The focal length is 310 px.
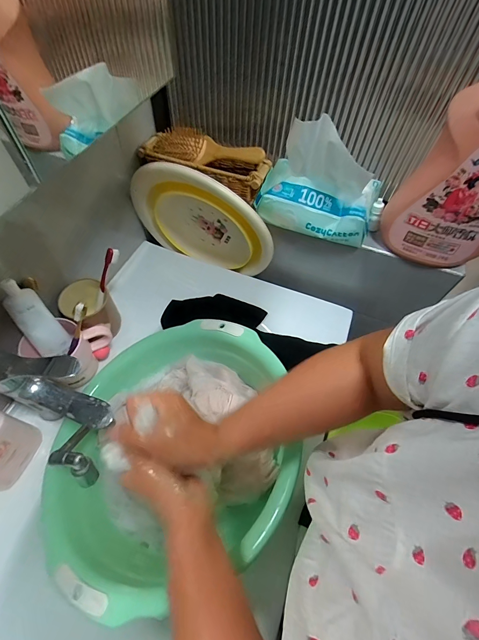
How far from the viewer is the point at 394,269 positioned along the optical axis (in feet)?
1.879

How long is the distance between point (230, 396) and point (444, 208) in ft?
1.373

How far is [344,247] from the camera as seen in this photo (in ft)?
1.855

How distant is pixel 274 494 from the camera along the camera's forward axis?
36.1 cm

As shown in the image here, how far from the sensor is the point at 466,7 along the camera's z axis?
35.6cm

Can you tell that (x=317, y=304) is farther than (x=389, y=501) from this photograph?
Yes

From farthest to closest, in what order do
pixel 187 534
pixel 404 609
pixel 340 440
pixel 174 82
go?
pixel 174 82
pixel 340 440
pixel 187 534
pixel 404 609

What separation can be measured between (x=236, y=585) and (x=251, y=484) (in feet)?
0.636

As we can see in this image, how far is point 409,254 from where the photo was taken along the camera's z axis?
0.526 m

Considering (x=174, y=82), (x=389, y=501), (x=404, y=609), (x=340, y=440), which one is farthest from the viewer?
(x=174, y=82)

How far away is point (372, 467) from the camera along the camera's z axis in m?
0.230

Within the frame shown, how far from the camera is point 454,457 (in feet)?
0.603

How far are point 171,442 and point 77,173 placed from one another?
58.1 cm

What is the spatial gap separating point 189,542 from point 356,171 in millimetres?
491

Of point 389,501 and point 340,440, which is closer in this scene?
point 389,501

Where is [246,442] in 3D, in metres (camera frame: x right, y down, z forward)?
(0.007, 0.121, 0.308)

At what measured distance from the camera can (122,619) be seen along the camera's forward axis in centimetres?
31.7

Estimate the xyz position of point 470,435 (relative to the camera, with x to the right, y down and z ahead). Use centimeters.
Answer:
(14.1, 7.0, 19.0)

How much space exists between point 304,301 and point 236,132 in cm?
35.7

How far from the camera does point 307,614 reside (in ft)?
0.744

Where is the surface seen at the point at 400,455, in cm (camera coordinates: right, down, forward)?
(11.1, 9.3, 21.5)

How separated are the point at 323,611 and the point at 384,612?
0.222ft

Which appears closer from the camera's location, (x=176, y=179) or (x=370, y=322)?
(x=176, y=179)
